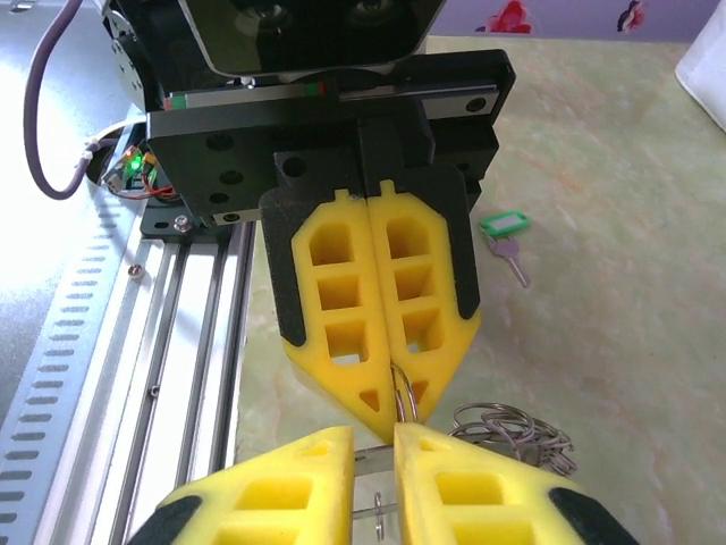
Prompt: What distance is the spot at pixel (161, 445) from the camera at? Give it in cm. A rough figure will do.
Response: The camera is 27 cm from the spot at pixel (161, 445).

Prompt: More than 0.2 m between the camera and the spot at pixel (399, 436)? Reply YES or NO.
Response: NO

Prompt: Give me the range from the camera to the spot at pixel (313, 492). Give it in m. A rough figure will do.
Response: 0.07 m.

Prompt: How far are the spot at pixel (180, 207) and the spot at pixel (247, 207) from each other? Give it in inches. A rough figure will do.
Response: roughly 10 in

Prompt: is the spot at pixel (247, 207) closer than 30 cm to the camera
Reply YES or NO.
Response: YES

